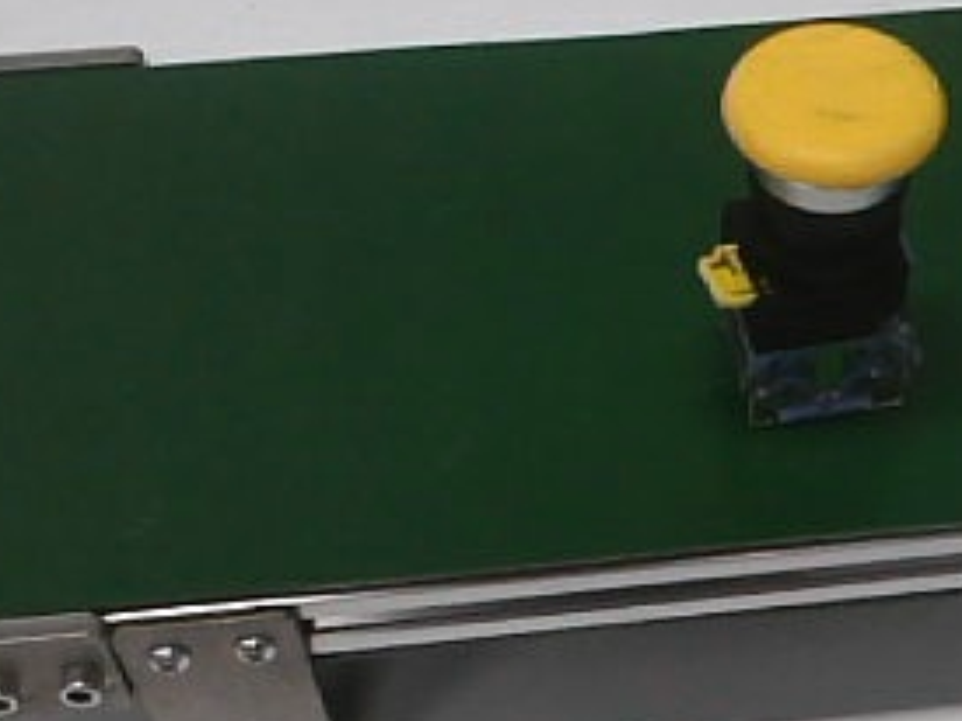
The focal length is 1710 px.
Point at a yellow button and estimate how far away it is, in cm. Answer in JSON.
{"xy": [827, 103], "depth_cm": 29.3}
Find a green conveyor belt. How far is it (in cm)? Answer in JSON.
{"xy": [292, 323], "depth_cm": 35.4}
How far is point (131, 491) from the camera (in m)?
0.328
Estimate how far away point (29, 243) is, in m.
0.364
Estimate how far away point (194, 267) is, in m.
0.362
